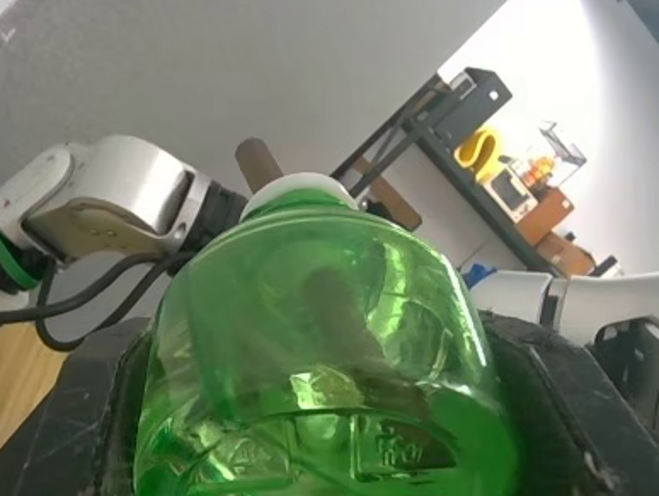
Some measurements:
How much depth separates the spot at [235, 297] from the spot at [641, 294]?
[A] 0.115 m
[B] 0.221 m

B

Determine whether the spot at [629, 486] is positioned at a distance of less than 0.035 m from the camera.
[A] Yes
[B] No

B

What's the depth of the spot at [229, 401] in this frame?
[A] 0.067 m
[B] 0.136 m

A

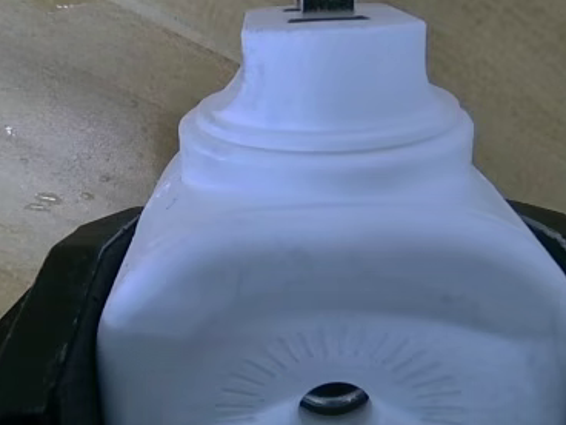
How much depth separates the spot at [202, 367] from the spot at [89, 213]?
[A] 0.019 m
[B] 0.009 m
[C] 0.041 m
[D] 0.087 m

C

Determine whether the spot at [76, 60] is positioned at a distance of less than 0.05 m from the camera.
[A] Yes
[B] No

B

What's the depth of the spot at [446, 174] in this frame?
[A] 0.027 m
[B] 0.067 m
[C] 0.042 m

B

